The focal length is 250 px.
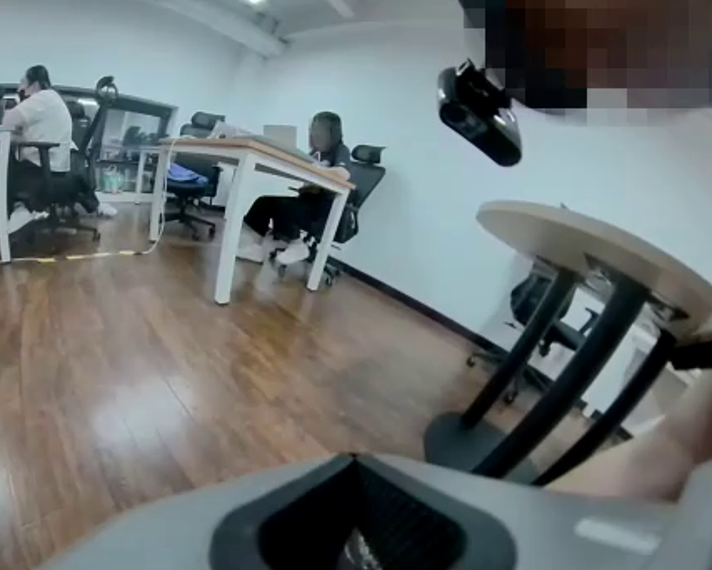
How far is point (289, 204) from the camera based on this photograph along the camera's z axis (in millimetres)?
1610

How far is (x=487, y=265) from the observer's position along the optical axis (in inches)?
67.87

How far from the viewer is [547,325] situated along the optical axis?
681 mm

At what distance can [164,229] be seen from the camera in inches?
71.34

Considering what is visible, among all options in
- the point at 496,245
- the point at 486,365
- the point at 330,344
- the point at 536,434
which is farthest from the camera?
the point at 496,245

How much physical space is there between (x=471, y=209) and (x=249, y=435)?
1886 millimetres

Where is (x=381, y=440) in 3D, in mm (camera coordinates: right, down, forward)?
(81, 457, 653)

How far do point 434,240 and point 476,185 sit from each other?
497 millimetres

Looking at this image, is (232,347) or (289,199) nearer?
(232,347)

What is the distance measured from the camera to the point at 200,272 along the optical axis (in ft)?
4.27

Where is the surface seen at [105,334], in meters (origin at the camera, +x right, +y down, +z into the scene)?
(-0.839, 0.126, 0.610)

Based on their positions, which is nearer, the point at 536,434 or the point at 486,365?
the point at 536,434

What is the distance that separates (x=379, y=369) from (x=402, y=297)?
1.10m

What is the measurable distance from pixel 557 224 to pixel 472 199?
63.07 inches

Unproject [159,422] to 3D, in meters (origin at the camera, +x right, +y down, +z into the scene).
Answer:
(-0.480, 0.316, 0.446)

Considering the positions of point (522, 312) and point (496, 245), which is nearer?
point (522, 312)

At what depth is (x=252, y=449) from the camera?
1.610 ft

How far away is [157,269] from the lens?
114.9 centimetres

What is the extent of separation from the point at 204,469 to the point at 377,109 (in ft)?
8.39

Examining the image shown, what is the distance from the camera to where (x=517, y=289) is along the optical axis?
4.331 feet

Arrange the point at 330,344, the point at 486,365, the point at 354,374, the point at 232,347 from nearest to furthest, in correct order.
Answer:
the point at 232,347
the point at 354,374
the point at 330,344
the point at 486,365

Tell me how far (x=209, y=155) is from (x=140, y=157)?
219.7 cm

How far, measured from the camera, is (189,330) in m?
0.81
